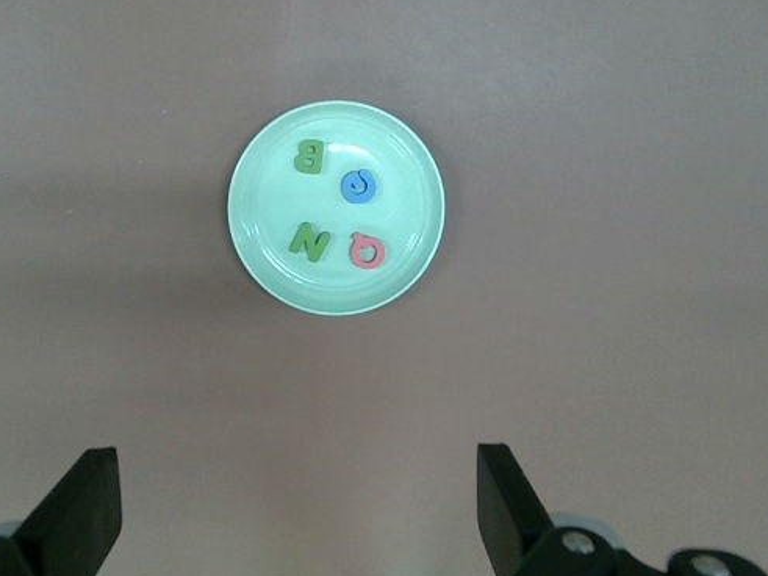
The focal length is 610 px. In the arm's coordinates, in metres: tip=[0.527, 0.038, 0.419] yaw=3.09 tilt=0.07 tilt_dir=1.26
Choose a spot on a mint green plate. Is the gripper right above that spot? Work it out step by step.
Mint green plate: at (254, 226)
Going straight down, the gripper lands at: (330, 216)
Gap right in the image ≈ -0.072 m
Gap up in the image ≈ -0.007 m
Image right, in the arm's axes = (cos(yaw), sin(yaw)) = (cos(3.09), sin(3.09)) = (-0.999, 0.052)
Image up, in the arm's axes = (-sin(yaw), cos(yaw)) = (-0.052, -0.999)
Move = gap right × image right + gap up × image up = -0.072 × (-0.999, 0.052) + (-0.007) × (-0.052, -0.999) = (0.072, 0.003) m
Target = tip + move = (0.527, 0.038) + (0.072, 0.003) = (0.599, 0.041) m
Distance to move = √(0.072² + 0.003²) = 0.072 m
Lined up (within 0.02 m)? 0.072 ≥ 0.02, so no
